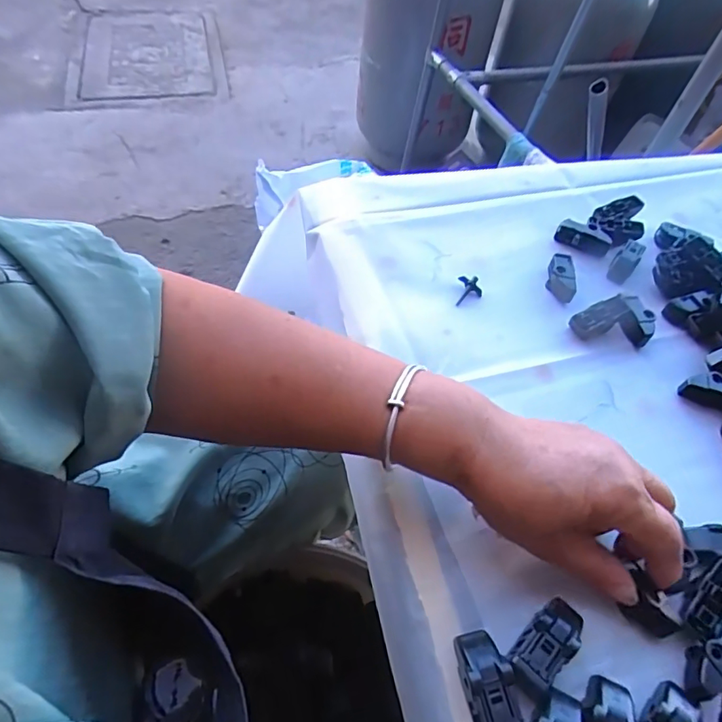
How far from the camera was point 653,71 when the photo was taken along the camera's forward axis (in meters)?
1.15

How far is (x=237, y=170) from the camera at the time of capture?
1.31m

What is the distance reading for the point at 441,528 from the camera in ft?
1.00

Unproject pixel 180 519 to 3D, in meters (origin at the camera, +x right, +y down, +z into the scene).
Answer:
(-0.133, 0.117, 0.379)

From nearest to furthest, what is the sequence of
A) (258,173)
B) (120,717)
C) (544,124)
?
1. (120,717)
2. (258,173)
3. (544,124)

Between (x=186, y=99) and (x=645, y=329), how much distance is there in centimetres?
152.4

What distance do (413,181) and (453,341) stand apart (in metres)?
0.20

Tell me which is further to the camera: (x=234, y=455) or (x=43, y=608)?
(x=234, y=455)

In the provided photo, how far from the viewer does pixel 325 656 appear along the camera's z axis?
0.48 meters

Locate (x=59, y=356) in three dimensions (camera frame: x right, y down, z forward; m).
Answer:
(-0.126, -0.002, 0.214)

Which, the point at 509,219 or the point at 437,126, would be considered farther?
the point at 437,126

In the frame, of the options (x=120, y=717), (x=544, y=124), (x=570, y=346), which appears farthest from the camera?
(x=544, y=124)

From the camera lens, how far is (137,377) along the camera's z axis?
230 mm

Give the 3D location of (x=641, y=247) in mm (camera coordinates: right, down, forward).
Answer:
(244, -99, 446)

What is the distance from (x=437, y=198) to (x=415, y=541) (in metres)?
0.32

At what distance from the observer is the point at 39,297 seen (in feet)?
0.67

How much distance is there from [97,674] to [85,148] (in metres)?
1.44

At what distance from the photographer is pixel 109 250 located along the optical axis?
235 millimetres

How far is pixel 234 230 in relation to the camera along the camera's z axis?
4.118 feet

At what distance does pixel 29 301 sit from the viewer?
0.20 m

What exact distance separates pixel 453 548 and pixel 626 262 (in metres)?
0.30

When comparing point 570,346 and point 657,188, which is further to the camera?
point 657,188

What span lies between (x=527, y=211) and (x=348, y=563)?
375 mm
